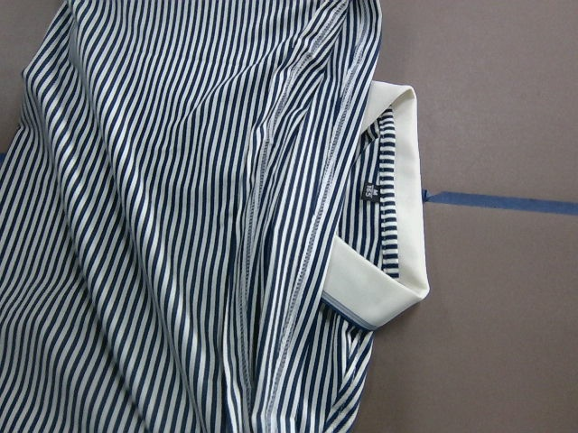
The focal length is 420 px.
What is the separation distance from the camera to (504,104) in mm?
339

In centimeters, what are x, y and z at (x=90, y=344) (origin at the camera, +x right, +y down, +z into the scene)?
(-13.4, 8.7, 28.1)

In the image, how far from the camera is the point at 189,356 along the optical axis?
0.27 metres

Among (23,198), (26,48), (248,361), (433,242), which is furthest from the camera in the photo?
(26,48)

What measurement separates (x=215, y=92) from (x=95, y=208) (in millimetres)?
130

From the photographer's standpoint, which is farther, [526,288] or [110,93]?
[110,93]

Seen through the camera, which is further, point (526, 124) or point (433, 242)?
point (526, 124)

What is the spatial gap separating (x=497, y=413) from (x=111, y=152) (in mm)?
322

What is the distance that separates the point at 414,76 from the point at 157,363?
0.30 metres

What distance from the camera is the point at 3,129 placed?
1.155 ft

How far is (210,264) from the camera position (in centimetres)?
29.5

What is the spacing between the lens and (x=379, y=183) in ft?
1.01

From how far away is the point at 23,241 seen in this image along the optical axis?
0.31 metres

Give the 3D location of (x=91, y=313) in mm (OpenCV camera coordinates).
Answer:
(-137, 68, 288)

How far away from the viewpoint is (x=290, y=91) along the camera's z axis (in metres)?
0.34

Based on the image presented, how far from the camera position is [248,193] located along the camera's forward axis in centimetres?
30.4

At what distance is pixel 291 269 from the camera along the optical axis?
0.924 feet

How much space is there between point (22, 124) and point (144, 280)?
0.18 meters

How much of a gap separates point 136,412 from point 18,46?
1.123 ft

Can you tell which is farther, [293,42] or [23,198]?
[293,42]

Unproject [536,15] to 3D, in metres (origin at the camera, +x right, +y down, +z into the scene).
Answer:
(0.220, -0.178, 0.370)

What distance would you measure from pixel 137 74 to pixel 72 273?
0.17 m

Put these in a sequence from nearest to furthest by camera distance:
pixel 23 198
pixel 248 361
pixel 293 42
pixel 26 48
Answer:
pixel 248 361 < pixel 23 198 < pixel 293 42 < pixel 26 48
